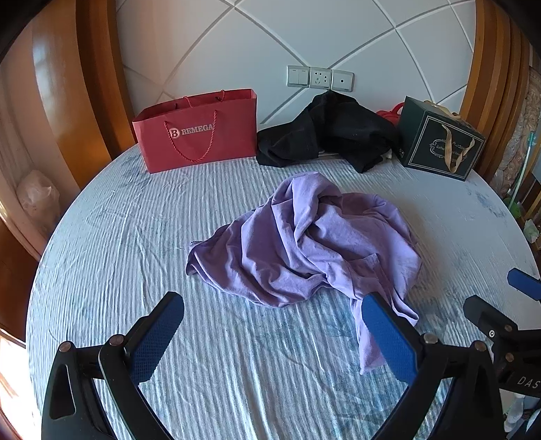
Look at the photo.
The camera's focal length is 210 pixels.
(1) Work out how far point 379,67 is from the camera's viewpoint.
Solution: 593 mm from the camera.
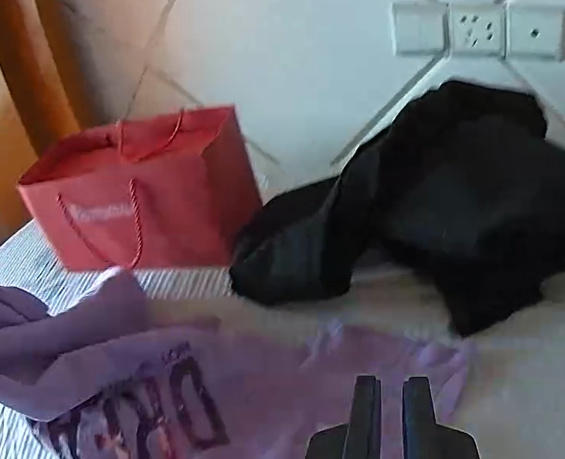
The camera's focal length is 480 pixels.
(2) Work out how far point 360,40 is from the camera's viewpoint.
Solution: 675 mm from the camera.
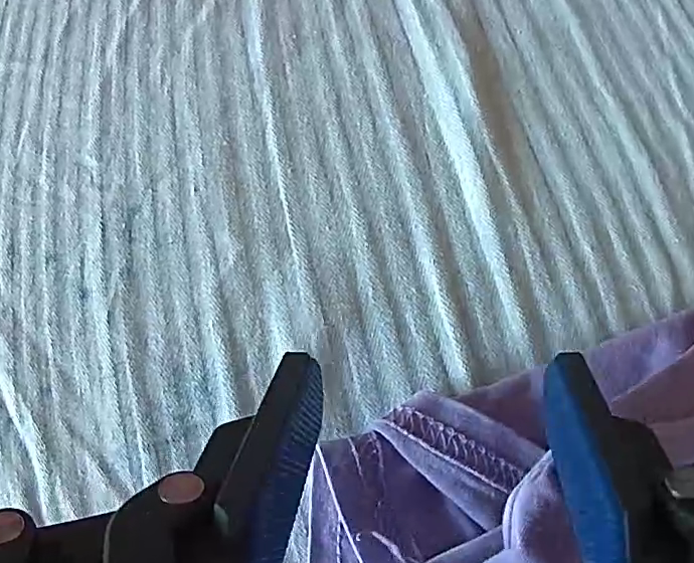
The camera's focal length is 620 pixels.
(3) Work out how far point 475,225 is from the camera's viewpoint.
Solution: 164 mm from the camera.
